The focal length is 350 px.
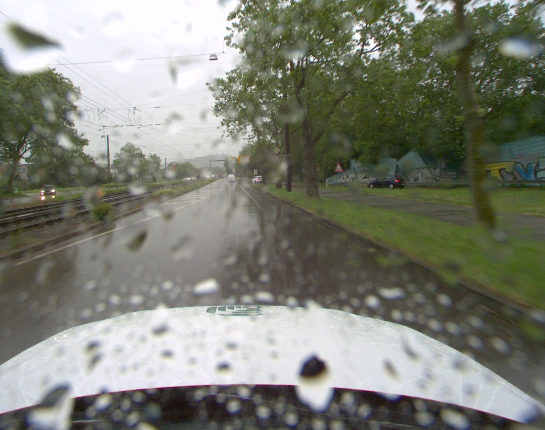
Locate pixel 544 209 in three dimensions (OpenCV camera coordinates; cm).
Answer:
(961, -32, 1381)

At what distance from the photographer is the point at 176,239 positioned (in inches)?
323

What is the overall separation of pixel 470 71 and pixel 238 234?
6.07m

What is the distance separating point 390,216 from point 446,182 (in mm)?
29416

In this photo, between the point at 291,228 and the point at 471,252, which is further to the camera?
the point at 291,228

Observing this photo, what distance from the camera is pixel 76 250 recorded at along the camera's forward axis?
6807 mm

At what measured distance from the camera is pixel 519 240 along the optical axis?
7.69 metres

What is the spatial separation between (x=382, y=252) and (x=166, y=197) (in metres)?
17.4

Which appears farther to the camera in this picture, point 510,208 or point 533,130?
point 533,130

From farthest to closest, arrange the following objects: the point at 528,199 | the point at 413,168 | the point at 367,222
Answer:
the point at 413,168, the point at 528,199, the point at 367,222

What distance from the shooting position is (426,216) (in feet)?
38.7

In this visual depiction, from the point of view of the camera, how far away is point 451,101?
3523cm

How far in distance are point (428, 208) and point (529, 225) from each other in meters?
4.80

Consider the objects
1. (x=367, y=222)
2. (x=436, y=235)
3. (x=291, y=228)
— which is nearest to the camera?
(x=436, y=235)

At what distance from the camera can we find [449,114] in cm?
3330

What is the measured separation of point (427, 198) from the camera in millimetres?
19050

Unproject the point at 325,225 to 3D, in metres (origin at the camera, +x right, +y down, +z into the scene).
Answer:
(1.54, 0.28, 11.04)

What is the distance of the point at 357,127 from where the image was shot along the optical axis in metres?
45.1

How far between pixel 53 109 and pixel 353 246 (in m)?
45.1

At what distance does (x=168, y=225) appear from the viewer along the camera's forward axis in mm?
10533

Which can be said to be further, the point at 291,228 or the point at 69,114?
the point at 69,114

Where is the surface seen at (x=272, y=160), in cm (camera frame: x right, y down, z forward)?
(-16, -449, 2802)

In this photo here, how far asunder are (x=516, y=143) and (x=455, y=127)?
15.9 ft
